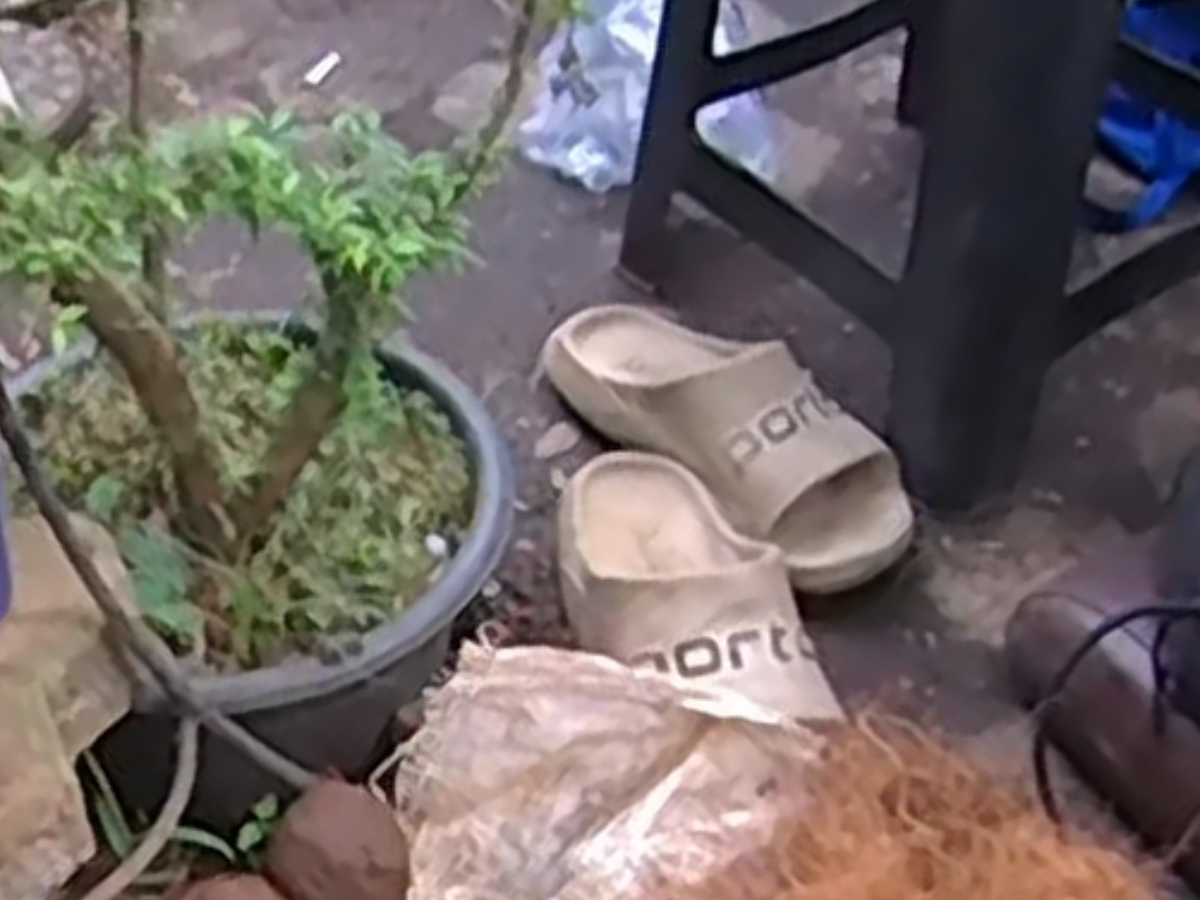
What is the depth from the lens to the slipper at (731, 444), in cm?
103.0
